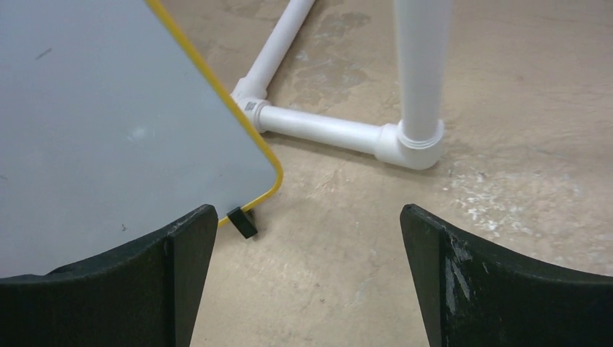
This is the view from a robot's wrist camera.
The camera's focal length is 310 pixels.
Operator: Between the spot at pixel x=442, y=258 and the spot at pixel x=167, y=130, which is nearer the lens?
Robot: the spot at pixel x=442, y=258
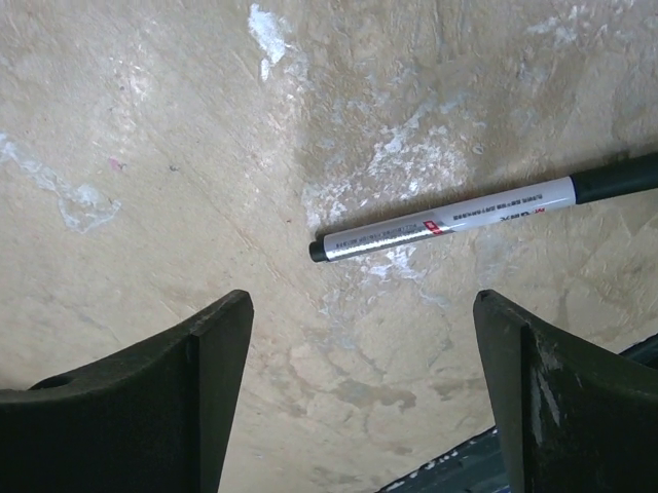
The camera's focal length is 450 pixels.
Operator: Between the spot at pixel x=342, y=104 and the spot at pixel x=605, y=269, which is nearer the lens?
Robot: the spot at pixel x=342, y=104
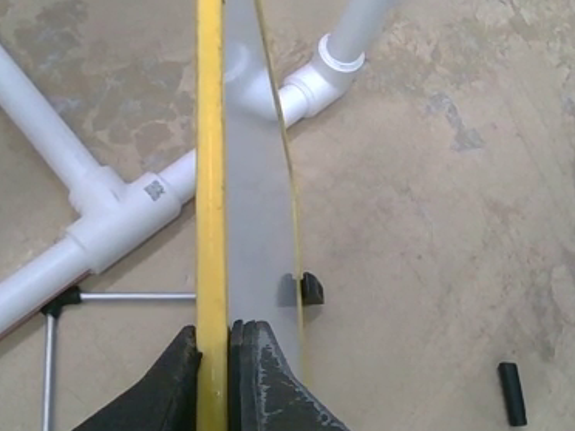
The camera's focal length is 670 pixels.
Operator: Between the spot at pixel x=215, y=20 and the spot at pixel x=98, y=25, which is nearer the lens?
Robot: the spot at pixel x=215, y=20
